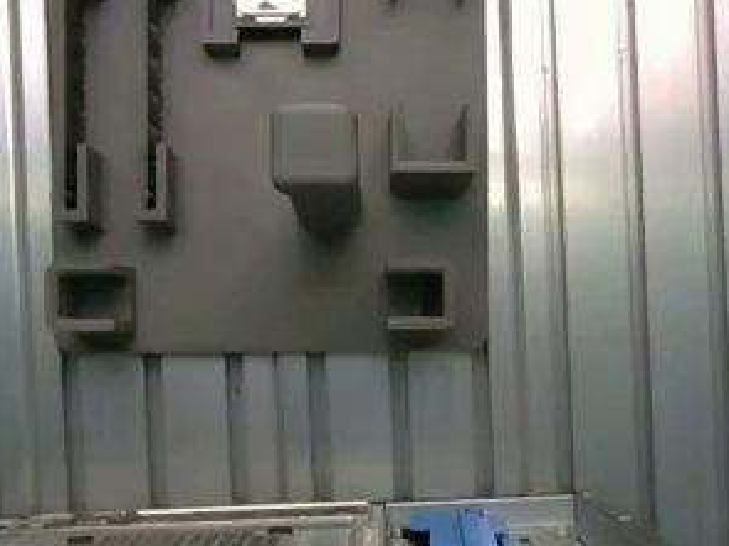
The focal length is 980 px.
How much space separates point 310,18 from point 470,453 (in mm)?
219

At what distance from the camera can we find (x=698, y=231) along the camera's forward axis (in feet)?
1.55

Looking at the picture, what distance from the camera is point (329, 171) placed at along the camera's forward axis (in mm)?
335

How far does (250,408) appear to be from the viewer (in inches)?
18.47

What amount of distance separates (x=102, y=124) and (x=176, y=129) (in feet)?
0.11

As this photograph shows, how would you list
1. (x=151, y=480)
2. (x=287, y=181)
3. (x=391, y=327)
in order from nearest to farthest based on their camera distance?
(x=287, y=181) → (x=391, y=327) → (x=151, y=480)

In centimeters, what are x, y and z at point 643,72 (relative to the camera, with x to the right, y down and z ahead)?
(13.7, -9.7, 48.2)

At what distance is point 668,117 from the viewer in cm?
48.0

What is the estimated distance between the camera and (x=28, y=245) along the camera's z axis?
0.48m

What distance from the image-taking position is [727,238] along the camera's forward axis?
47.3cm

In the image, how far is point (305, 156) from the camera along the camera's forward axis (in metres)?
0.34

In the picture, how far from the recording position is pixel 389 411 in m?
0.47

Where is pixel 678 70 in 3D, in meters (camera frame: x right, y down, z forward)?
(0.154, -0.099, 0.482)

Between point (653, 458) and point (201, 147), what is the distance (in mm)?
264

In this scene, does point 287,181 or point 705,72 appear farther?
point 705,72

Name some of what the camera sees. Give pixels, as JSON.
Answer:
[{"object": "grey fixture plate", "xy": [268, 117]}]

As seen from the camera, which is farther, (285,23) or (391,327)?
(285,23)

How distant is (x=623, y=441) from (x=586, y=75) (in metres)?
0.18
